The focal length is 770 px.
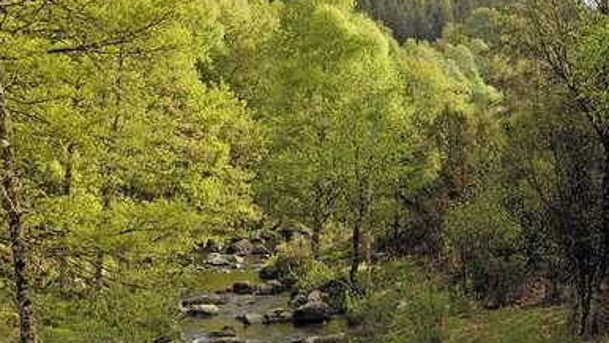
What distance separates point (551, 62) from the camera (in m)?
21.4

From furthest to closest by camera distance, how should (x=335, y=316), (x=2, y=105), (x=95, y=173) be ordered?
(x=335, y=316) > (x=95, y=173) > (x=2, y=105)

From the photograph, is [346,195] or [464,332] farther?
[346,195]

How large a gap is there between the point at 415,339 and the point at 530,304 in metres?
4.82

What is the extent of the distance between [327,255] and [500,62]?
13088 millimetres

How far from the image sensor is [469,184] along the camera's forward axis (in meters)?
30.7

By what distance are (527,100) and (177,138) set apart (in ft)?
37.7

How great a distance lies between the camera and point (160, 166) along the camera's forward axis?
67.8 feet

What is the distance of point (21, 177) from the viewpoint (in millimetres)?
13191

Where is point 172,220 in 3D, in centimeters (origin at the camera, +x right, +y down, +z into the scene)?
(-304, 113, 1755)

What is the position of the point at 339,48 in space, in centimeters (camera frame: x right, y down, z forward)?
(180, -629, 3953)

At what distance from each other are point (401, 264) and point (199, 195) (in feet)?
49.0

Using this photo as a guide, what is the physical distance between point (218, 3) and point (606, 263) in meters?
53.4

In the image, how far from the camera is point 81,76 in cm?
1453

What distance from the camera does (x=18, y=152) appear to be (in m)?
13.8

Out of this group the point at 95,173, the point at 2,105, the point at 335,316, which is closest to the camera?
the point at 2,105

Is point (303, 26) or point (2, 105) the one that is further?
point (303, 26)

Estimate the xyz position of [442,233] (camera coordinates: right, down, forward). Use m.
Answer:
(5.22, 2.34, 29.25)

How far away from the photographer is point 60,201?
13972 mm

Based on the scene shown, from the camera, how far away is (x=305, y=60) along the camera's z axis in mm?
40103

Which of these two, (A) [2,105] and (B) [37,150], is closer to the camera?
(A) [2,105]

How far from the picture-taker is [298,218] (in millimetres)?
39035

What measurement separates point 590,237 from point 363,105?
1307cm
